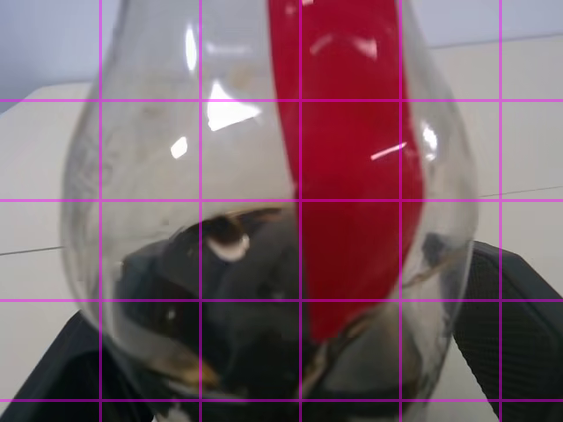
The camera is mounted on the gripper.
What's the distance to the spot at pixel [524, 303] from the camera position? 6.2 centimeters.
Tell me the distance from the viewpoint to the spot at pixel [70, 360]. 6.1 centimeters.
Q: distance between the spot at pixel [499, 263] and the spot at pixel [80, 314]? 8.9 centimeters.
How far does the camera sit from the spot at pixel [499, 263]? 7.0 centimeters.
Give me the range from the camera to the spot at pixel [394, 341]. 6.1 centimeters.
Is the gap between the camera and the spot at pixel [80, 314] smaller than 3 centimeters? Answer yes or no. No.
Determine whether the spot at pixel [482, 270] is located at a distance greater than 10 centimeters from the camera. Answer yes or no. No.
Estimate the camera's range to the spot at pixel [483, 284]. 7.1 centimeters.
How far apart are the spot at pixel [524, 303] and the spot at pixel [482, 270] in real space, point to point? 1.1 centimeters.
